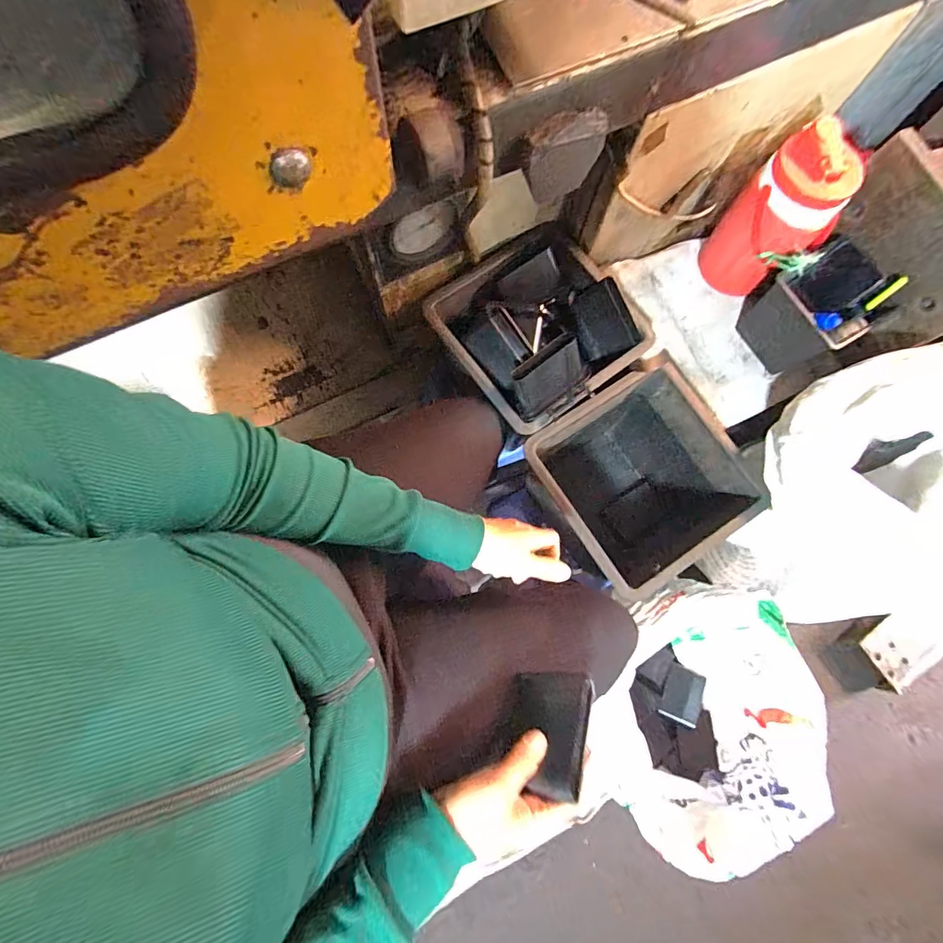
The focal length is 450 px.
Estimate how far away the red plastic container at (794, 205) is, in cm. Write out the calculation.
Endpoints: (849, 137), (713, 290)
Actual size ≈ 29.6 cm
Size in the image = sqrt((849 - 713)^2 + (290 - 137)^2) = 205 px
Depth = focal length * actual size / size in the image = 450 * 29.6 / 205 = 65.0 cm
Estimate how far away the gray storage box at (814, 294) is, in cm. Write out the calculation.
Endpoints: (749, 347), (878, 268)
Actual size ≈ 22.6 cm
Size in the image = sqrt((878 - 749)^2 + (347 - 268)^2) = 151 px
Depth = focal length * actual size / size in the image = 450 * 22.6 / 151 = 67.4 cm
